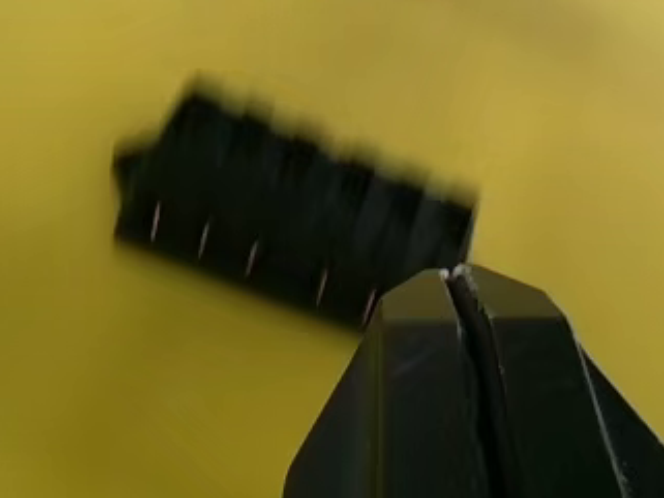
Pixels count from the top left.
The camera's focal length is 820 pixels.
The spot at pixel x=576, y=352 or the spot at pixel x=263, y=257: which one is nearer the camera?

The spot at pixel x=576, y=352.

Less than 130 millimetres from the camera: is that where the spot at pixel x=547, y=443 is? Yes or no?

Yes.

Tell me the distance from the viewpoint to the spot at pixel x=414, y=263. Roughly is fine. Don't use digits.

Two hundred sixteen millimetres.

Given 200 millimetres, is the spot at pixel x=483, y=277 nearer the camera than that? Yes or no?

Yes.

